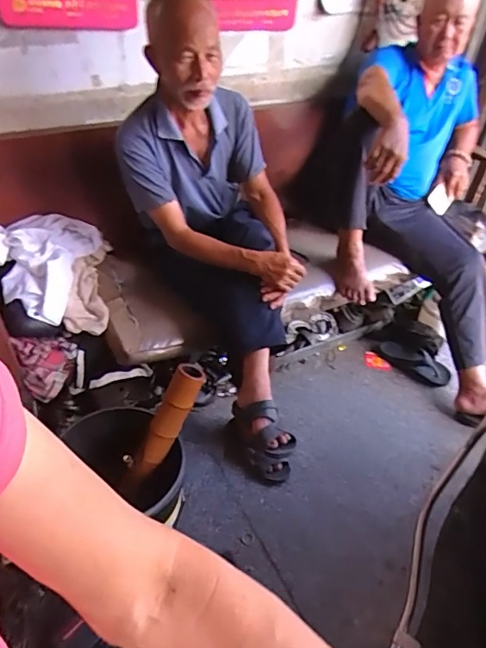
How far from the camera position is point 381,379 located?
178.8 centimetres

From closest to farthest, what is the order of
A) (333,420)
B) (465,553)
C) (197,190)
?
(465,553)
(197,190)
(333,420)

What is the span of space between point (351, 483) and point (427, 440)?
321 millimetres

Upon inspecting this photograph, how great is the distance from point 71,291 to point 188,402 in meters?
0.541

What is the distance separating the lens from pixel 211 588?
292mm

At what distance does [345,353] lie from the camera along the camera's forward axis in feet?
6.273

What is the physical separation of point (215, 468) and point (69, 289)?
683 millimetres

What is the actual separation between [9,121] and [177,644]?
1502mm

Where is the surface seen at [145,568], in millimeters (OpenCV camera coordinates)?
(-55, 137, 274)

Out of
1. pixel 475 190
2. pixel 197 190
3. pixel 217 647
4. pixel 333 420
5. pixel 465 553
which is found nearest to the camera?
pixel 217 647

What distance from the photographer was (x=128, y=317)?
1388 millimetres

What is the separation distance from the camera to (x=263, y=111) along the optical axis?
5.651 ft

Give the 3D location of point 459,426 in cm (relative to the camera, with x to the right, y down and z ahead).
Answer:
(72.6, 34.2, 163.3)

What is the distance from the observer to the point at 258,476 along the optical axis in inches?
57.04

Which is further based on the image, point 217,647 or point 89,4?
point 89,4

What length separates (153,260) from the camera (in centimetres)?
147.5

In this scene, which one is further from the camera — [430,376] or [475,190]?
[475,190]

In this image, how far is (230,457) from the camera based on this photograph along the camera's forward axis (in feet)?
4.854

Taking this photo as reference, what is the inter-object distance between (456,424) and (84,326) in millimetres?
1237

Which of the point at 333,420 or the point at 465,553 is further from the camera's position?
the point at 333,420

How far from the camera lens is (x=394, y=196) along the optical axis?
174.3 centimetres

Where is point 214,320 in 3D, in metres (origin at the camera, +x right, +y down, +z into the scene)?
(-0.081, -0.008, 1.371)

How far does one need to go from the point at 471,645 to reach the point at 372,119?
4.068ft
